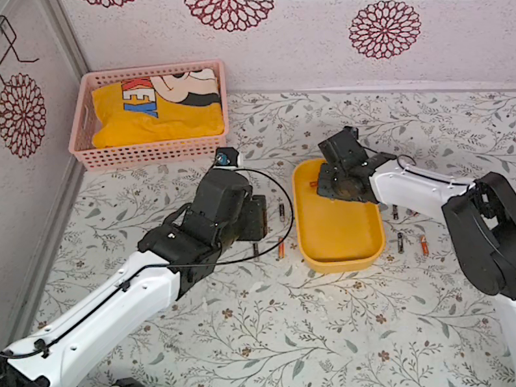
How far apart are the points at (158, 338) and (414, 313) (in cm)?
46.1
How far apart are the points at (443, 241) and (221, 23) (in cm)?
69.0
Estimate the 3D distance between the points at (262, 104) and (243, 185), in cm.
59.8
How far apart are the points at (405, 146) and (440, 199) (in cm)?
51.3
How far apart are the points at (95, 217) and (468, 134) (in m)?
0.87
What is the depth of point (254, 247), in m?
0.96
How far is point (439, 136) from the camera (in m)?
1.16
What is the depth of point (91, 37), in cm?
114.9
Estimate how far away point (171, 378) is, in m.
0.81
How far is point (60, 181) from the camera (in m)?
1.13
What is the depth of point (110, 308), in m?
0.50
